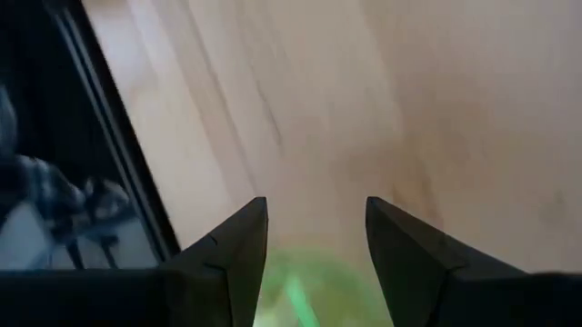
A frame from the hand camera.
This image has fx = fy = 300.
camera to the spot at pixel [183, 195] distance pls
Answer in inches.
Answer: 9.4
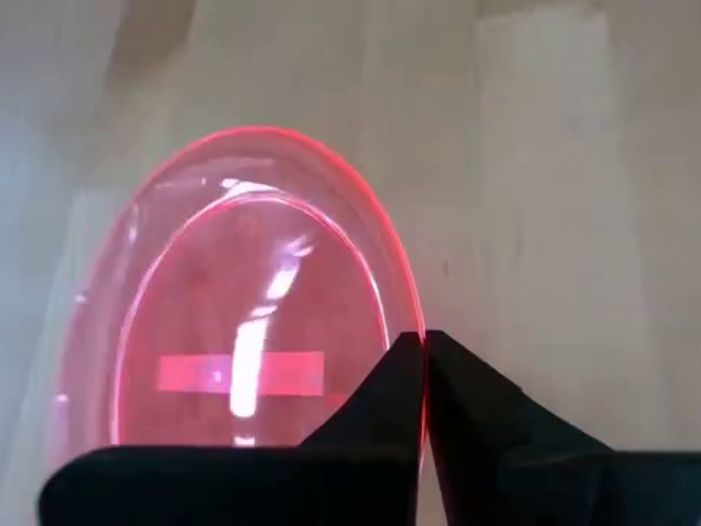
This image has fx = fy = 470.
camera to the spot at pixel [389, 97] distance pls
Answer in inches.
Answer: 7.2
